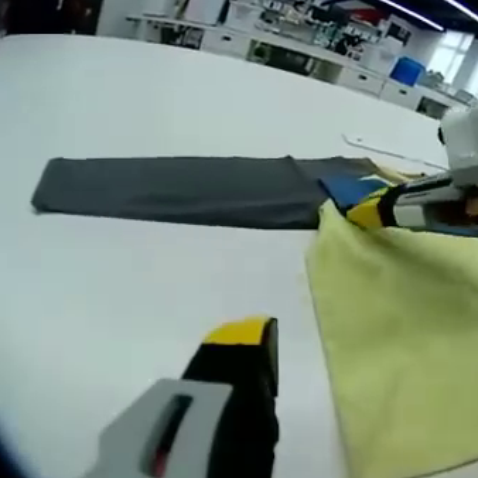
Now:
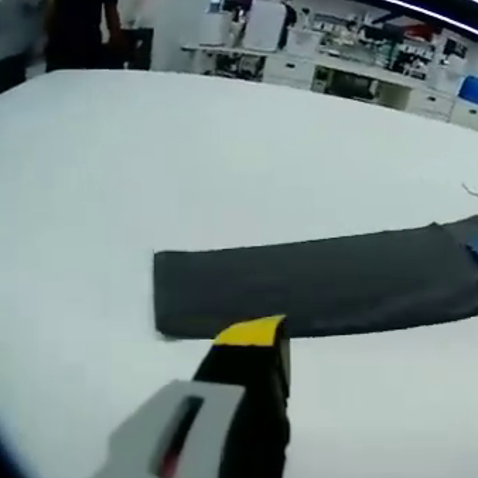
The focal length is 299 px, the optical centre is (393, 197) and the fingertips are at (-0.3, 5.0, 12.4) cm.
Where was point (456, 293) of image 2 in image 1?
[282, 208]
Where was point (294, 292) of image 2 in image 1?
[143, 190]
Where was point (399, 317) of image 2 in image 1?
[217, 217]
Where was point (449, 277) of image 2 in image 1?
[281, 196]
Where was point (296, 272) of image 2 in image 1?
[149, 177]
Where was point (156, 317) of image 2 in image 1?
[34, 195]
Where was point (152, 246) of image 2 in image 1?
[50, 156]
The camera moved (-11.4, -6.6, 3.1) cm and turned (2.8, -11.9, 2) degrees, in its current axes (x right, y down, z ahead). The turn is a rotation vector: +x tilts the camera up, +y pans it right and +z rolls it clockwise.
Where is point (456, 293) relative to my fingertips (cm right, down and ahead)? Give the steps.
In image 1: (282, 208)
Lens distortion: too large to triangulate
Depth by eye: about 28.2 cm
Right of the camera: about 6.2 cm
Down from the camera: about 9.6 cm
Offset = (right, down, depth) - fingertips = (6.2, 9.6, 28.2) - (-0.3, 5.0, 12.4) = (6.5, 4.6, 15.8) cm
Between the fingers? no
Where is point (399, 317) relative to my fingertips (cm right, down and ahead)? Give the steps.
In image 1: (217, 217)
Lens distortion: too large to triangulate
Depth by eye: about 23.6 cm
Right of the camera: about 0.5 cm
Down from the camera: about 10.1 cm
Offset = (right, down, depth) - fingertips = (0.5, 10.1, 23.6) - (-0.3, 5.0, 12.4) = (0.8, 5.1, 11.2) cm
Between the fingers? no
